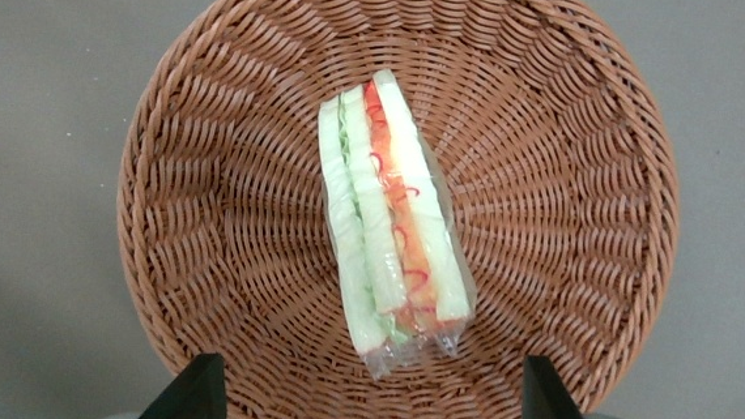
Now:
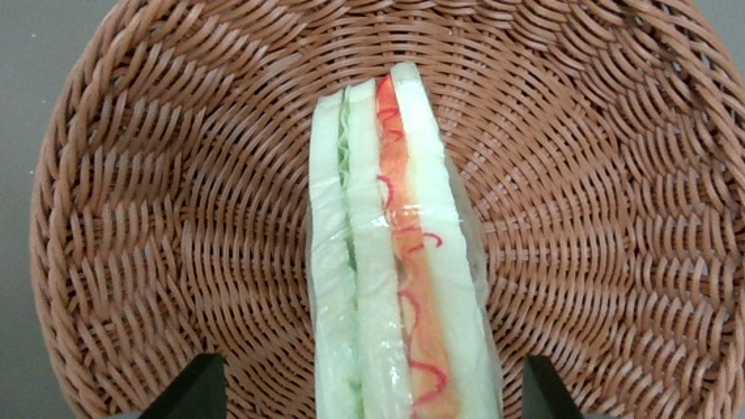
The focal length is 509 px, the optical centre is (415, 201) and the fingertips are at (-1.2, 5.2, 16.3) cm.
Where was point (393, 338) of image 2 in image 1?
[390, 253]
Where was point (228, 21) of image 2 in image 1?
[248, 53]
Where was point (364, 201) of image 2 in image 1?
[362, 171]
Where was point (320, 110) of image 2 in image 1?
[323, 112]
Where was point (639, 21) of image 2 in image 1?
[551, 21]
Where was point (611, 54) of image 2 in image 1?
[538, 48]
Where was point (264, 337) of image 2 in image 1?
[296, 295]
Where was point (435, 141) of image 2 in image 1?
[411, 125]
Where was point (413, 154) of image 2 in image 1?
[394, 135]
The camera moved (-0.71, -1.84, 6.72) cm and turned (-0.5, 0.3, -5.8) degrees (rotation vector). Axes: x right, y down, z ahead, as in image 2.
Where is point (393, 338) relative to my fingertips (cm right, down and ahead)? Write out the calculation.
Match in image 1: (390, 253)
Lens distortion: small
Without the rotation = (390, 253) rotated by (0.5, -0.3, 5.8) degrees = (382, 246)
Parallax in y = 246 - 338 = -92 px
Pixels from centre = 246 - 201 = 45 px
Depth = (focal length * move down - pixels from centre * move ahead) / parallax = (509 * (-1.84) - 45 * 6.72) / (-92) = (-936.56 - 302.4) / (-92) = -1238.96 / (-92) = 13.5 cm
Right of the camera = (x - centre x) * depth / focal length = (393 - 415) * 13.5 / 509 = -0.6 cm
Down from the camera = (y - centre y) * depth / focal length = (338 - 201) * 13.5 / 509 = 3.6 cm
Offset = (right, down, depth) - fingertips = (-0.6, 3.6, 13.5) - (-1.2, 5.2, 16.3) = (0.6, -1.6, -2.8) cm
Between the fingers? no
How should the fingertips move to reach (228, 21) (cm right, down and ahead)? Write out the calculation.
Match in image 1: (248, 53)
Lens distortion: small
Without the rotation = (248, 53) rotated by (0.5, -0.3, 5.8) degrees = (261, 32)
Parallax in x = 261 - 228 = 33 px
Pixels from centre = 261 - 415 = -154 px
Depth = (focal length * move right - pixels from centre * move ahead) / parallax = (509 * (-0.71) - (-154) * 6.72) / 33 = (-361.39 - (-1034.88)) / 33 = 673.49 / 33 = 20.4 cm
Right of the camera = (x - centre x) * depth / focal length = (228 - 415) * 20.4 / 509 = -7.5 cm
Down from the camera = (y - centre y) * depth / focal length = (21 - 201) * 20.4 / 509 = -7.2 cm
Offset = (right, down, depth) - fingertips = (-7.5, -7.2, 20.4) - (-1.2, 5.2, 16.3) = (-6.3, -12.4, 4.1) cm
Between the fingers? no
